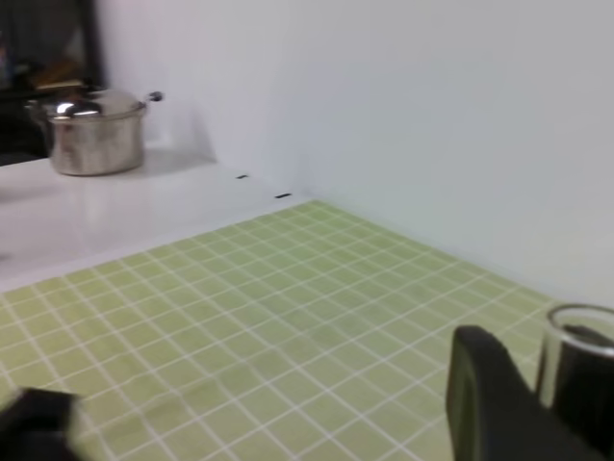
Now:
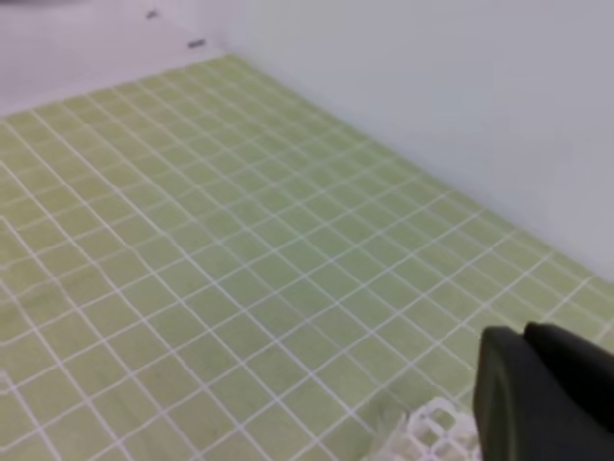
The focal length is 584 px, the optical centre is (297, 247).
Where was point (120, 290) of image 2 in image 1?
[237, 399]
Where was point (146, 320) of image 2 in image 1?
[265, 427]
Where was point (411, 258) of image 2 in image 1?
[527, 366]
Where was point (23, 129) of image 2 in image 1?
[138, 267]
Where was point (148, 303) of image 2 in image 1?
[265, 412]
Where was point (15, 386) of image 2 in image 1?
out of view
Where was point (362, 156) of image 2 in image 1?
[455, 276]
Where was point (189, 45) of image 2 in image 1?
[277, 197]
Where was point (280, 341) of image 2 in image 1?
[404, 447]
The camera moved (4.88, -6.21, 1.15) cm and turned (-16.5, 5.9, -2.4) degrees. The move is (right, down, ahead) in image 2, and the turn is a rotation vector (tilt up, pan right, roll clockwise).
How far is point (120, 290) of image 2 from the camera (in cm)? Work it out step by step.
In image 1: (237, 399)
Lens distortion: small
Corrected for the turn = (237, 399) rotated by (16.5, -5.9, 2.4) degrees = (175, 225)
Shift in y = 225 - 290 = -65 px
Pixels from centre = 225 - 247 = -22 px
Depth = (focal length * move down - pixels from centre * move ahead) / shift = (584 * (-6.21) - (-22) * 1.15) / (-65) = (-3626.64 - (-25.3)) / (-65) = -3601.34 / (-65) = 55.4 cm
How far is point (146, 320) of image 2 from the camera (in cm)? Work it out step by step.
In image 1: (265, 427)
Lens distortion: small
Corrected for the turn = (265, 427) rotated by (16.5, -5.9, 2.4) degrees = (203, 252)
Shift in y = 252 - 320 = -68 px
Pixels from centre = 252 - 247 = 5 px
Depth = (focal length * move down - pixels from centre * move ahead) / shift = (584 * (-6.21) - 5 * 1.15) / (-68) = (-3626.64 - 5.75) / (-68) = -3632.39 / (-68) = 53.4 cm
